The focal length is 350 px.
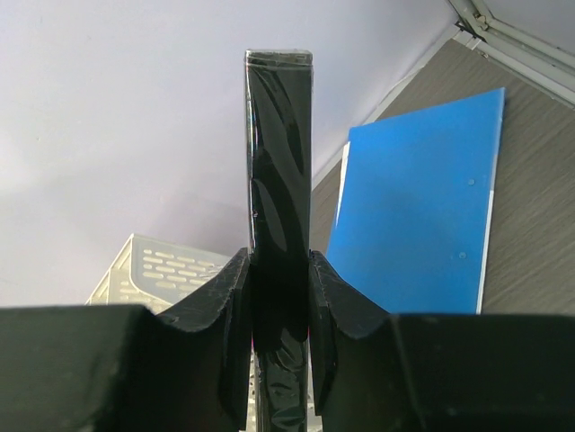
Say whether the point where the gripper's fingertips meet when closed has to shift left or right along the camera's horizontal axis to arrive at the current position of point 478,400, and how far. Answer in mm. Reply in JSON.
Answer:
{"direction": "right", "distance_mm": 19}

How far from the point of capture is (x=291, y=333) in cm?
13.0

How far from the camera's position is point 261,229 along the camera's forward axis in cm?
11.9

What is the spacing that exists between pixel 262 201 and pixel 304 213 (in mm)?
14

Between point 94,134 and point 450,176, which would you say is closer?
point 450,176

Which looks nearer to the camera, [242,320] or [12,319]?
[12,319]

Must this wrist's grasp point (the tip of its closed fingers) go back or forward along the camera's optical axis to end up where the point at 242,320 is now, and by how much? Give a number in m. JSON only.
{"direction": "back", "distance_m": 0.052}

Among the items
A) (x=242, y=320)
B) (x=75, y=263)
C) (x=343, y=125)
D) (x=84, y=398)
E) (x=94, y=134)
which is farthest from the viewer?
(x=75, y=263)

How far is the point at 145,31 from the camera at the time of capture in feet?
1.397

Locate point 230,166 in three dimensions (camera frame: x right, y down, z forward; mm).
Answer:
(-99, -84, 600)

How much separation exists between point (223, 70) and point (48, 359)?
0.506 meters

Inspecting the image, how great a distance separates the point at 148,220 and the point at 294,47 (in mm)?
382

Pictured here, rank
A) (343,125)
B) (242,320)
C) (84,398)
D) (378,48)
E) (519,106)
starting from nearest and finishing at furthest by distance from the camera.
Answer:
1. (84,398)
2. (242,320)
3. (519,106)
4. (378,48)
5. (343,125)

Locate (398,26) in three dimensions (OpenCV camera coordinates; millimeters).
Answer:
(161, -277, 513)

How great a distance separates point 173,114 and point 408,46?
0.371m

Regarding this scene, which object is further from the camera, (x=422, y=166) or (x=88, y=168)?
(x=88, y=168)

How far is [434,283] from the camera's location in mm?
413

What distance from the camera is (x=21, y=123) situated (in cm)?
45.7

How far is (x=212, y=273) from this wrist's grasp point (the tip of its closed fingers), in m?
0.391

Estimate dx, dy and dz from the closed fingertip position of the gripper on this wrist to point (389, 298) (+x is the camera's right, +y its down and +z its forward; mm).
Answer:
(133, 89, 305)

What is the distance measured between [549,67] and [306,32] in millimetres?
298

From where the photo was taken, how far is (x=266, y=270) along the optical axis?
0.122 m

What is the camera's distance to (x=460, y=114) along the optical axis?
442 mm

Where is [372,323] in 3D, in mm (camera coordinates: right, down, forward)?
(17, 23, 73)

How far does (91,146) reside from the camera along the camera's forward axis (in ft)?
1.658

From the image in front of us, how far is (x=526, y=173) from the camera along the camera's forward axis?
0.377m

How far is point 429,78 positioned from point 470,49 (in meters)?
0.062
